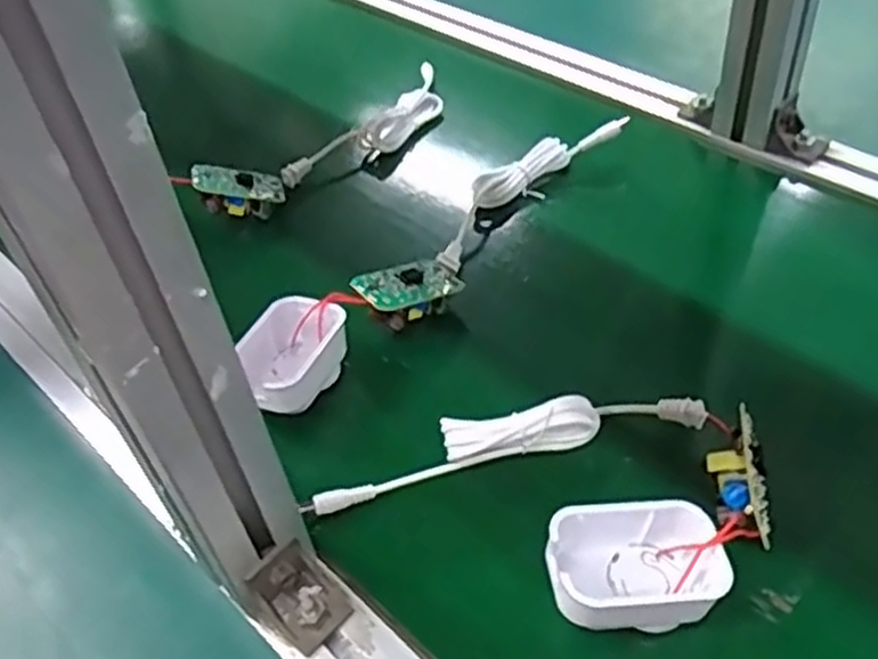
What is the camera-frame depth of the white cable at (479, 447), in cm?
41.0
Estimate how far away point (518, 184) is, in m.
0.548
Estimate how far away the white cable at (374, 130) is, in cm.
62.6
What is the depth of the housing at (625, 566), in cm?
34.7
